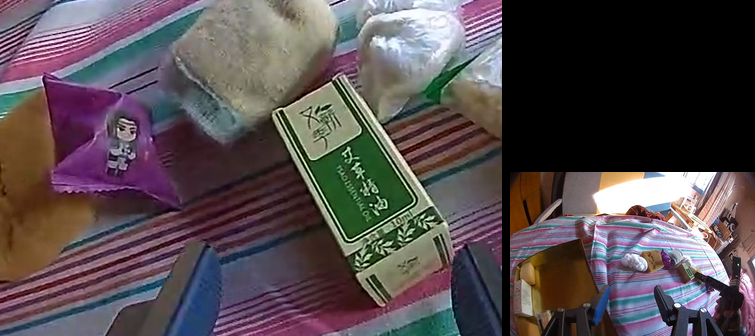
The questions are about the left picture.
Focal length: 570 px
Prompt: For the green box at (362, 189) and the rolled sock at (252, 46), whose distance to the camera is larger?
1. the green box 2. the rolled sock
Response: 2

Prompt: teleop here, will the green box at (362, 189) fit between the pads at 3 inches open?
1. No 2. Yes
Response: 2

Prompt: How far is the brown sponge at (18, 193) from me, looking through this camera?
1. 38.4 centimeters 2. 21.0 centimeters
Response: 2

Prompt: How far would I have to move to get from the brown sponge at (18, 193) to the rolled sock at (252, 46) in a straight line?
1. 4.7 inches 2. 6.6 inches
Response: 1

